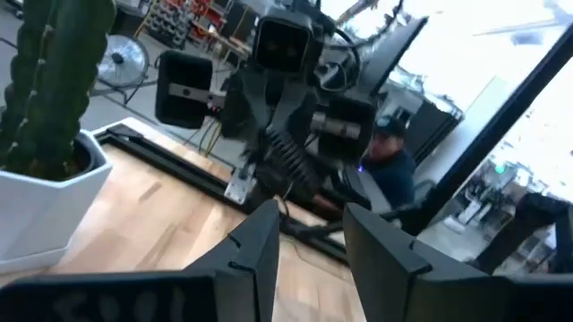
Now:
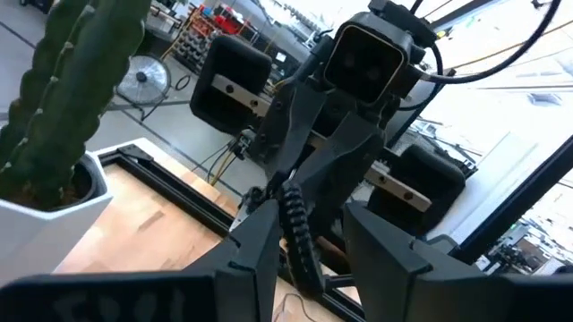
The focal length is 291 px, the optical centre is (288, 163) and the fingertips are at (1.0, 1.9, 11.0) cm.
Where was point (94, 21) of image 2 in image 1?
[68, 4]
